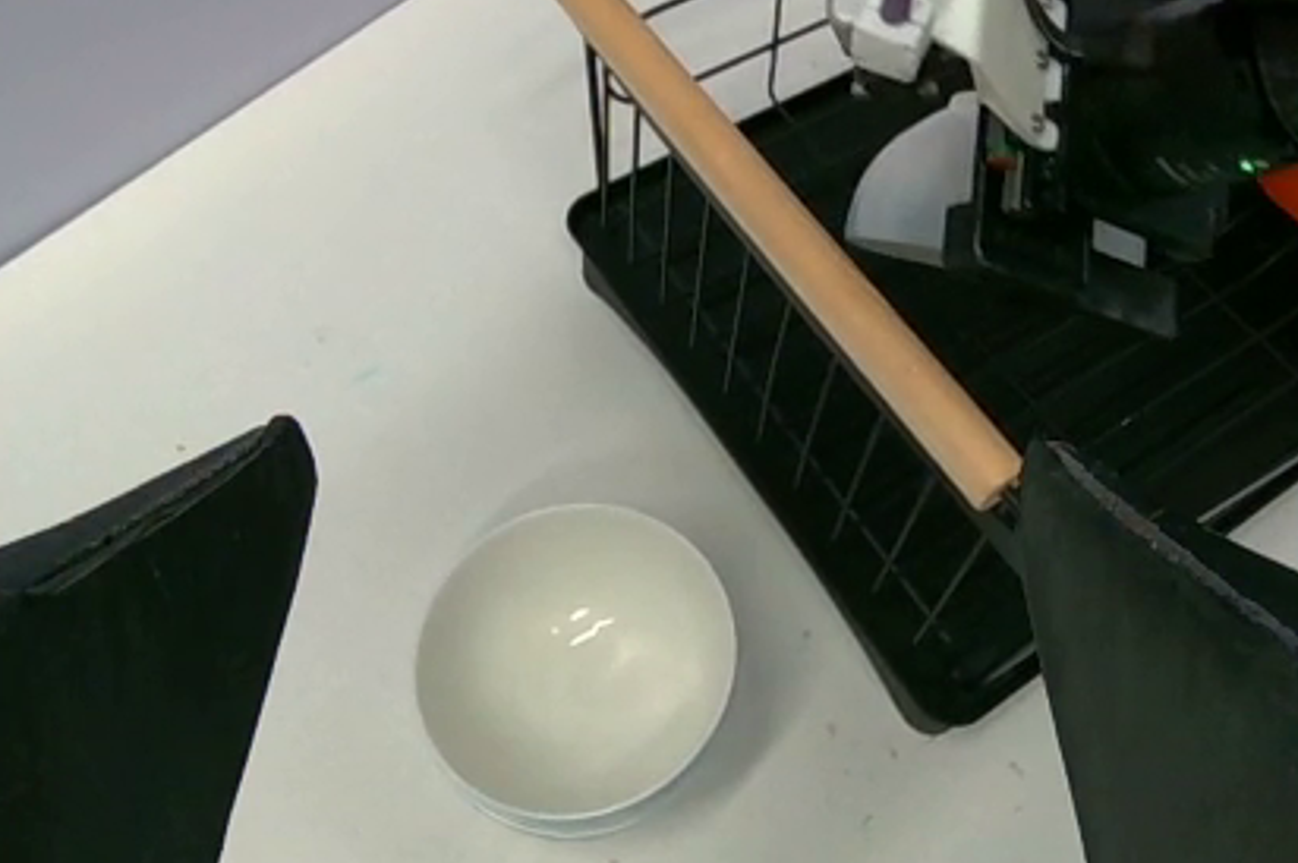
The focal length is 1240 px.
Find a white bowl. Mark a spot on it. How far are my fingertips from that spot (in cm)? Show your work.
Where the fingertips would meet: at (661, 463), depth ≈ 14.9 cm
White bowl: at (578, 640), depth ≈ 49.1 cm
Ahead = object depth - fingertip depth = 49.1 - 14.9 = 34.2 cm
Right of the fingertips ≈ -4.7 cm
Down from the fingertips ≈ 11.1 cm
Total distance = √(ahead² + right² + down²) = √(34.2² + (-4.7)² + 11.1²) = 36.3 cm
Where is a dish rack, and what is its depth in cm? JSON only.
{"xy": [874, 388], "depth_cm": 36.1}
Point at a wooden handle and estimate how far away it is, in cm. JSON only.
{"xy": [962, 442], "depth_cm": 33.3}
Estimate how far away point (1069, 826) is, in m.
0.505
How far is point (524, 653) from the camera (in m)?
0.484
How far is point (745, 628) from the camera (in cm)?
54.0
